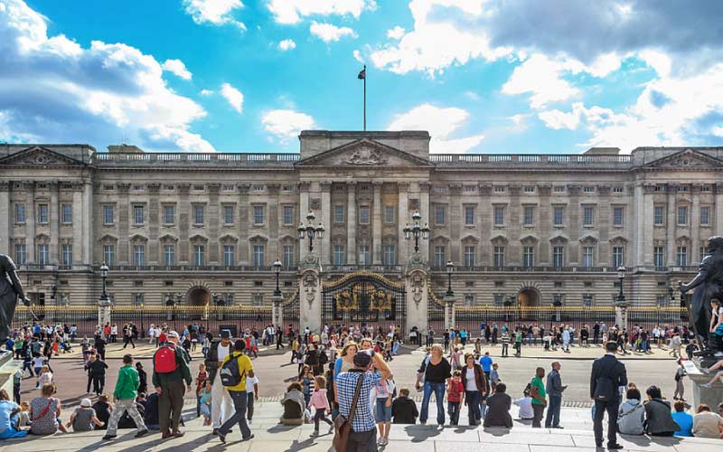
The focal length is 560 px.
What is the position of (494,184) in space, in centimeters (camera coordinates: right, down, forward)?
(1332, -411, 5556)

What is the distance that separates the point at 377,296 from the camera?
3500 cm

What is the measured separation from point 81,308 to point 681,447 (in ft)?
130

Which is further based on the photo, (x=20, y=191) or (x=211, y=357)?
(x=20, y=191)

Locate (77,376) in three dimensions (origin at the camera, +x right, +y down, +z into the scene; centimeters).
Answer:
(-1222, 647, 2391)

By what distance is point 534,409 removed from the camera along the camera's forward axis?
13688 mm

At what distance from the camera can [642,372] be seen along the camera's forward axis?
81.0ft

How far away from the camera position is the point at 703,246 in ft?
177

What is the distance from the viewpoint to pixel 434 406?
16.9 meters

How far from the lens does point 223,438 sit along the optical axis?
10.0 m

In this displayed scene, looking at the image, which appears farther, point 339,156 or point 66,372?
point 339,156

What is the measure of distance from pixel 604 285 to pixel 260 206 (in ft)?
114

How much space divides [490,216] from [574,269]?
31.7 ft

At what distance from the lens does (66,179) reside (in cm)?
5403

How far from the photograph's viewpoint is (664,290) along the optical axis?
53.2 metres

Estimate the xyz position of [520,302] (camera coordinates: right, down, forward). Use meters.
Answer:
(15.67, 7.55, 54.94)

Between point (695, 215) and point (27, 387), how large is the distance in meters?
56.1

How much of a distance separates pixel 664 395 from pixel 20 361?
20.4m

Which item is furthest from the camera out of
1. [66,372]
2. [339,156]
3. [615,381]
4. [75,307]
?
[339,156]

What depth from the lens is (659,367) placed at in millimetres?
26375

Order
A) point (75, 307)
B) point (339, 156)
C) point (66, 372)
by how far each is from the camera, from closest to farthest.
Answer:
point (66, 372), point (75, 307), point (339, 156)

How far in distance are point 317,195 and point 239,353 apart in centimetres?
4376
